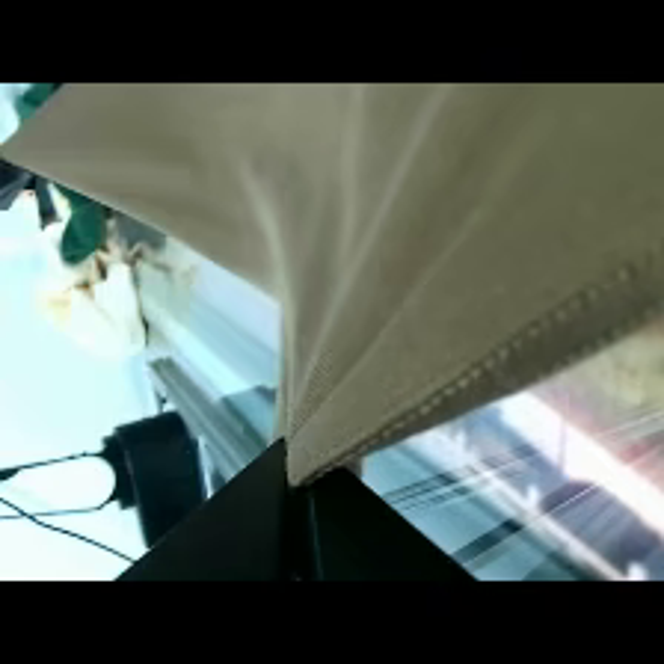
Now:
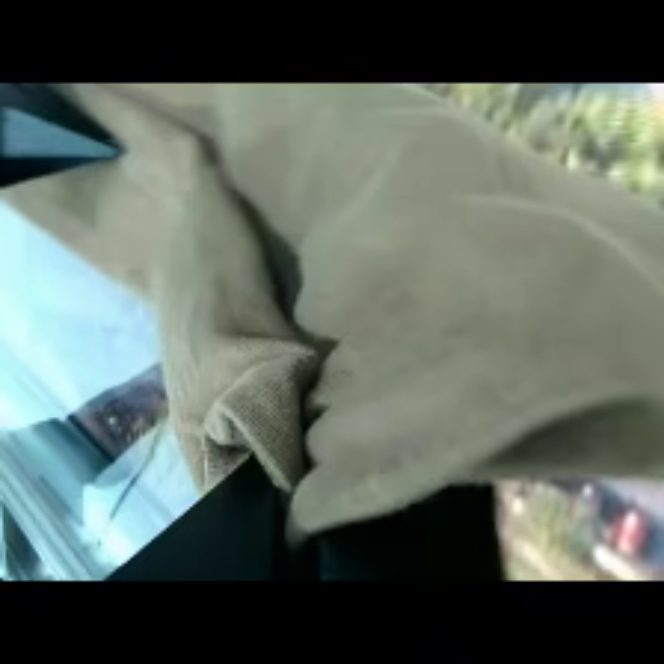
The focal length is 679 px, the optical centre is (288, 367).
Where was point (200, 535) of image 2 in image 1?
on the gripper
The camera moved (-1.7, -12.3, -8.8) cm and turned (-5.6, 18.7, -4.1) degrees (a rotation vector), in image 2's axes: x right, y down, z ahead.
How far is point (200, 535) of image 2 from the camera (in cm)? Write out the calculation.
Same point in image 1: it moves with the camera, so can't triangulate
Estimated depth ≈ 13.8 cm
